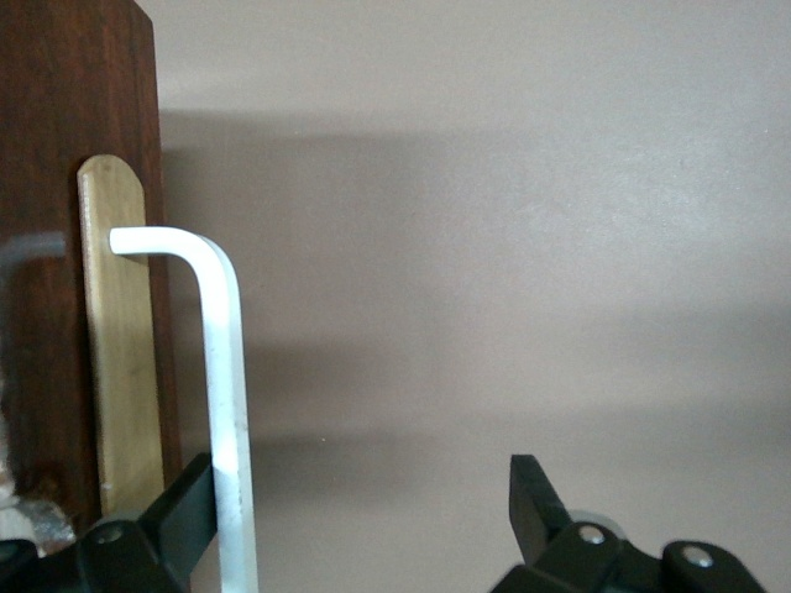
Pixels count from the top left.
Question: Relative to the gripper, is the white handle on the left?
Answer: yes

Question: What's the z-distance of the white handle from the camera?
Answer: 134 mm

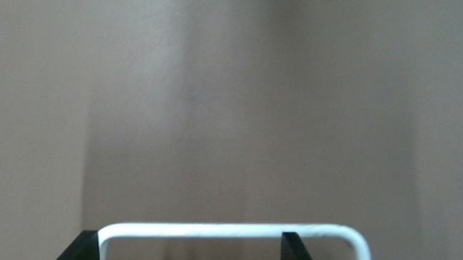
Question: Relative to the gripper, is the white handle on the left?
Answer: yes

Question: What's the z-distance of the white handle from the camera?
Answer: 231 mm

